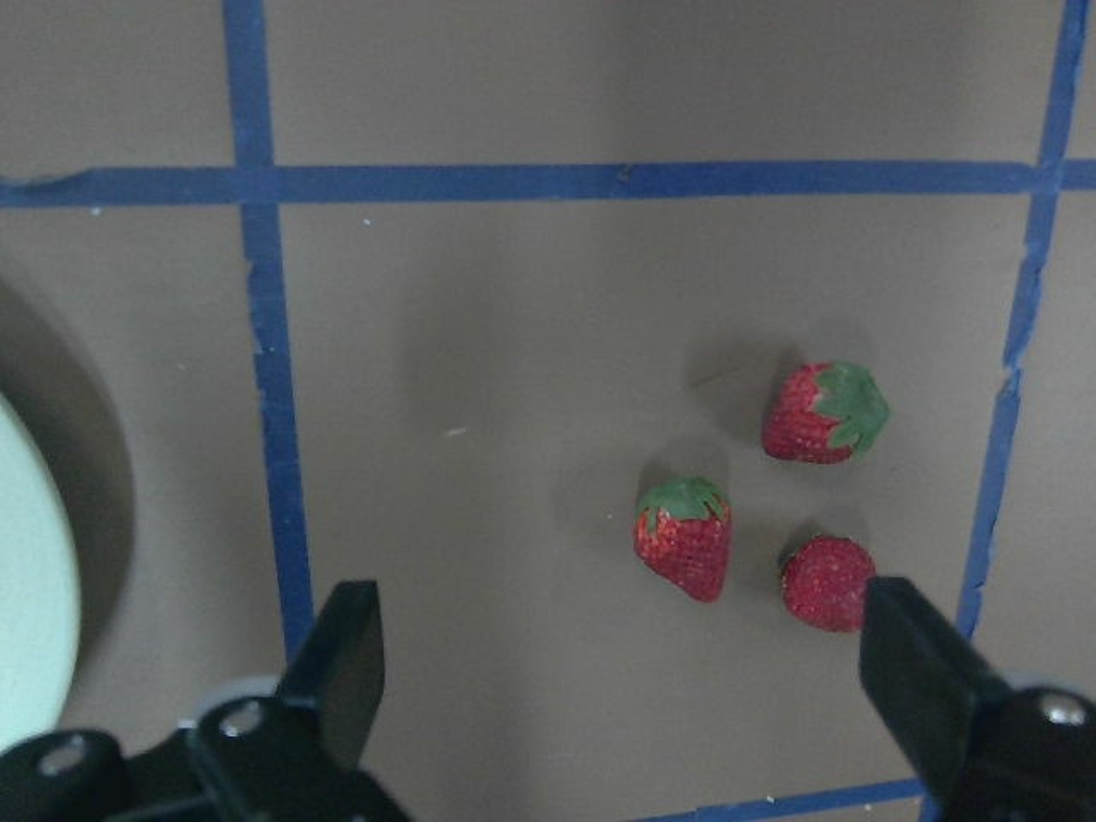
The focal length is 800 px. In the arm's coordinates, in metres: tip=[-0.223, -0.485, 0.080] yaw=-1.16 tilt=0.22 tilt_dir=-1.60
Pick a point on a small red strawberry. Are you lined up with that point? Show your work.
Small red strawberry: at (682, 518)
Going straight down, the gripper lands at: (544, 445)
Gap right in the image ≈ 0.036 m
Gap up in the image ≈ -0.018 m
Image right, in the arm's axes = (cos(yaw), sin(yaw)) = (cos(-1.16), sin(-1.16)) = (0.399, -0.917)
Image up, in the arm's axes = (-sin(yaw), cos(yaw)) = (0.917, 0.399)
Move = gap right × image right + gap up × image up = 0.036 × (0.399, -0.917) + (-0.018) × (0.917, 0.399) = (-0.002, -0.040) m
Target = tip + move = (-0.223, -0.485) + (-0.002, -0.040) = (-0.225, -0.525) m
Distance to move = √((-0.002)² + (-0.040)²) = 0.040 m
Lined up (within 0.02 m)? 0.040 ≥ 0.02, so no
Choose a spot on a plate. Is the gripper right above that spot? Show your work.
Plate: at (40, 577)
Going straight down, the gripper lands at: (544, 445)
Gap right in the image ≈ -0.140 m
Gap up in the image ≈ -0.019 m
Image right, in the arm's axes = (cos(yaw), sin(yaw)) = (cos(-1.16), sin(-1.16)) = (0.399, -0.917)
Image up, in the arm's axes = (-sin(yaw), cos(yaw)) = (0.917, 0.399)
Move = gap right × image right + gap up × image up = -0.140 × (0.399, -0.917) + (-0.019) × (0.917, 0.399) = (-0.073, 0.121) m
Target = tip + move = (-0.223, -0.485) + (-0.073, 0.121) = (-0.296, -0.364) m
Distance to move = √((-0.073)² + 0.121²) = 0.141 m
Lined up (within 0.02 m)? 0.141 ≥ 0.02, so no
